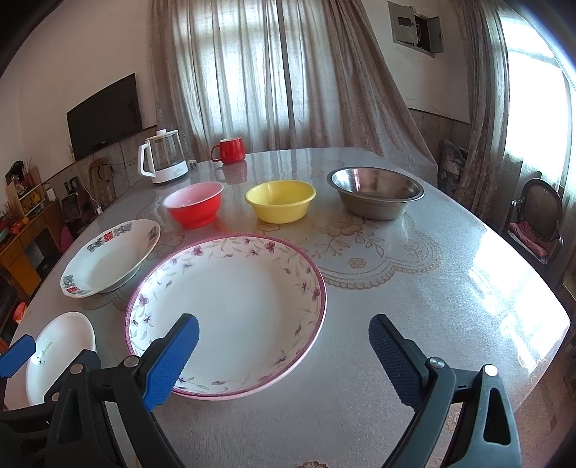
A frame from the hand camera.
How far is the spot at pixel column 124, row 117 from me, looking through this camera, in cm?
Approximately 136.3 cm
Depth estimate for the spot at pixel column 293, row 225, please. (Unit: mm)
Approximately 337 mm
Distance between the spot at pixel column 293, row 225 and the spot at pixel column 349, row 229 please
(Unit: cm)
Approximately 8.5 cm
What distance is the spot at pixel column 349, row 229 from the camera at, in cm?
Approximately 32.1 cm
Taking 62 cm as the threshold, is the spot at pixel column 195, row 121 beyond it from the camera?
Yes
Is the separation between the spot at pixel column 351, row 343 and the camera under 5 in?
No
